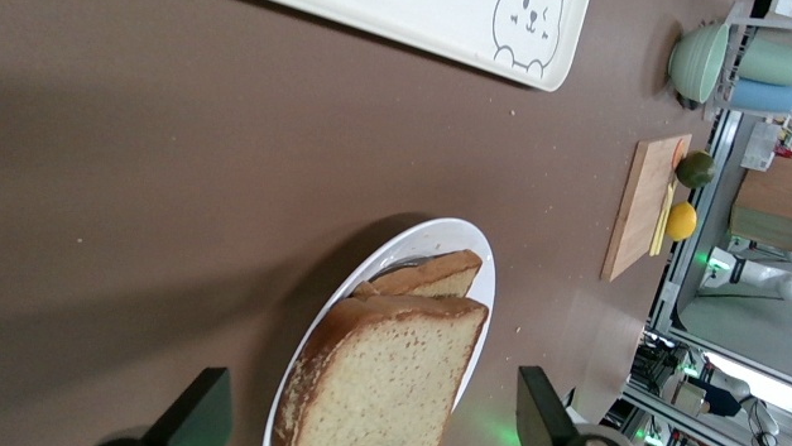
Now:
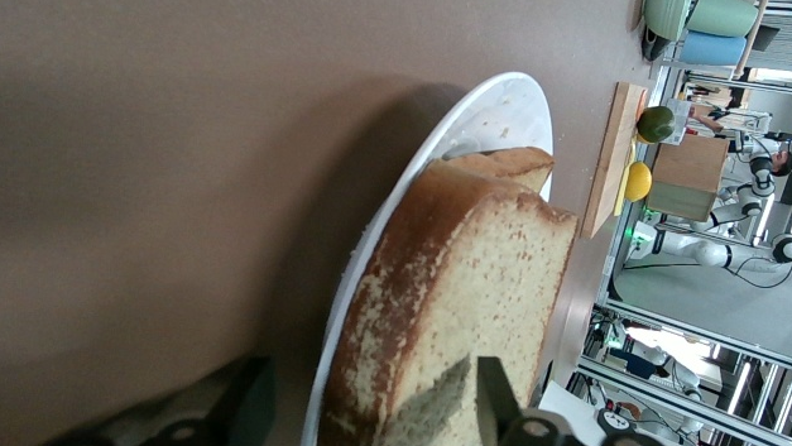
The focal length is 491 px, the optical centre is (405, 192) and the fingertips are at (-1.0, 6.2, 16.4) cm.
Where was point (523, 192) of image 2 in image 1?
[403, 312]
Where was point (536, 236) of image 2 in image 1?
[427, 330]
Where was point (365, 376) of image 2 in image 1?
[289, 411]
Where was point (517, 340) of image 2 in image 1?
[422, 391]
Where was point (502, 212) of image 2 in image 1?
[381, 327]
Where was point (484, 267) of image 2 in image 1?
[371, 355]
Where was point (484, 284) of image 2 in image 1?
[374, 364]
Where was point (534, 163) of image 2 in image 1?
[456, 269]
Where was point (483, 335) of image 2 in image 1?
[380, 390]
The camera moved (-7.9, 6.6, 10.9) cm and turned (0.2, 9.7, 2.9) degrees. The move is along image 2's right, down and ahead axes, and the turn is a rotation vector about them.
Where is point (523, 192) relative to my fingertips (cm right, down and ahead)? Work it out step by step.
Same point in image 1: (403, 312)
Lens distortion: small
Corrected for the turn = (403, 312) rotated by (-0.2, -9.7, -2.9) degrees = (325, 318)
Disparity in x = 325 - 523 = -198 px
Pixels from centre = 325 - 405 = -80 px
Depth = (focal length · move right - pixels from centre · move ahead) / disparity = (491 · (-7.9) - (-80) · 10.9) / (-198) = (-3878.9 - (-872)) / (-198) = -3006.9 / (-198) = 15.2 cm
Right of the camera = (x - centre x) · depth / focal length = (523 - 405) · 15.2 / 491 = 3.7 cm
Down from the camera = (y - centre y) · depth / focal length = (192 - 192) · 15.2 / 491 = 0.0 cm
From the fingertips = (right, down, depth) - fingertips = (3.7, 0.0, 15.2) - (-1.0, 6.2, 16.4) = (4.7, -6.2, -1.2) cm
Between the fingers? no
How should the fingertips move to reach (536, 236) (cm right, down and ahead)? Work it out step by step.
Same point in image 1: (427, 330)
Lens distortion: small
Corrected for the turn = (427, 330) rotated by (-0.2, -9.7, -2.9) degrees = (351, 333)
Disparity in x = 351 - 536 = -185 px
Pixels from centre = 351 - 405 = -54 px
Depth = (focal length · move right - pixels from centre · move ahead) / disparity = (491 · (-7.9) - (-54) · 10.9) / (-185) = (-3878.9 - (-588.6)) / (-185) = -3290.3 / (-185) = 17.8 cm
Right of the camera = (x - centre x) · depth / focal length = (536 - 405) · 17.8 / 491 = 4.7 cm
Down from the camera = (y - centre y) · depth / focal length = (236 - 192) · 17.8 / 491 = 1.6 cm
From the fingertips = (right, down, depth) - fingertips = (4.7, 1.6, 17.8) - (-1.0, 6.2, 16.4) = (5.7, -4.6, 1.4) cm
Between the fingers? no
